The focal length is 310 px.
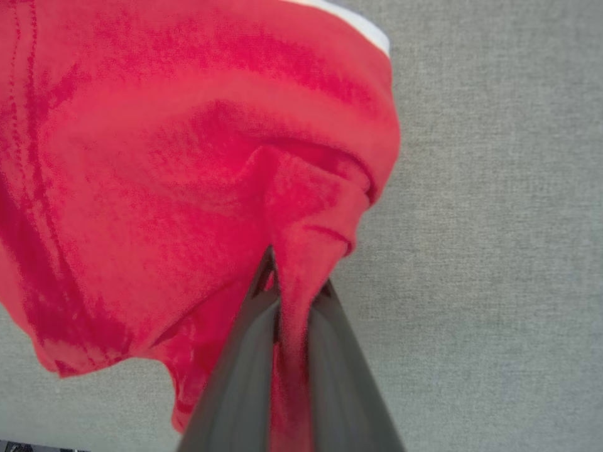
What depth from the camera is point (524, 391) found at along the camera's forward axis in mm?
162

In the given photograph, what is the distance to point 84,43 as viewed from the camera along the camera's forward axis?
0.433 feet

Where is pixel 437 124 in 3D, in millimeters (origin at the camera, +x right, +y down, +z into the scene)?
(59, -44, 138)

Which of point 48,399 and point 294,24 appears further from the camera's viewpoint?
point 48,399

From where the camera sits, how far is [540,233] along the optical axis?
0.146m

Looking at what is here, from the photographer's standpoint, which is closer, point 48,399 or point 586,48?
point 586,48

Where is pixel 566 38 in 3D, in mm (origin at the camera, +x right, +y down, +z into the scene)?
(112, -79, 133)

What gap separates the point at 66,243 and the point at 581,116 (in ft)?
0.818

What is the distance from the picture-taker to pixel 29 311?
156mm

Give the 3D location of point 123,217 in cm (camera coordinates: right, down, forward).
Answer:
(-8.8, -0.4, 14.6)

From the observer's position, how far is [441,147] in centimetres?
13.9

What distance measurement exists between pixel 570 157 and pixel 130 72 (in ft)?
0.654

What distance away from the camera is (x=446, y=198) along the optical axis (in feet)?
0.468

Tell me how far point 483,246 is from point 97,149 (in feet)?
0.602

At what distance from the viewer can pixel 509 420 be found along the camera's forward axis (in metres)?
0.167

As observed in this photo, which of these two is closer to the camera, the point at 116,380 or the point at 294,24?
the point at 294,24

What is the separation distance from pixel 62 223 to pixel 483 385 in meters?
0.230

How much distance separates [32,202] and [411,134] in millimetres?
188

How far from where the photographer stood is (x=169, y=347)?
6.22 inches

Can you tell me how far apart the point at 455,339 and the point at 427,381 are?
27 mm

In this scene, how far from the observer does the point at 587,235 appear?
146 millimetres
